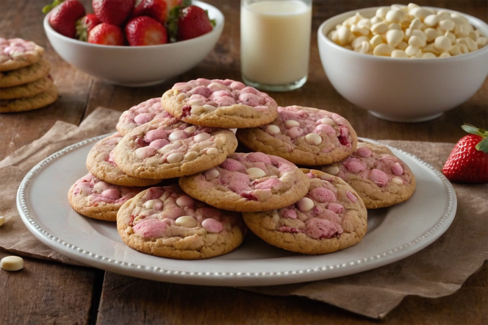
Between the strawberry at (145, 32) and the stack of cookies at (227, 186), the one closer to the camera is the stack of cookies.
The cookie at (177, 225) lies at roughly 52.9 cm from the camera.
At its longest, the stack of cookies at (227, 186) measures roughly 19.7 cm.
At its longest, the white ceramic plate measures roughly 24.0 cm.
